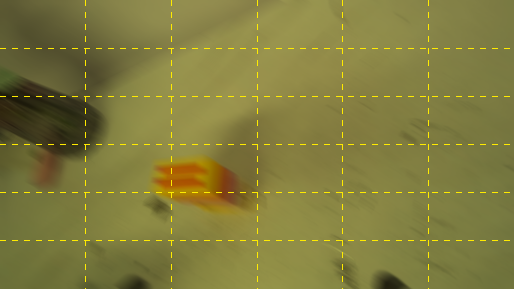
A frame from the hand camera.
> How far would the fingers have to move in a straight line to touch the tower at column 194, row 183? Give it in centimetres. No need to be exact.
13 cm
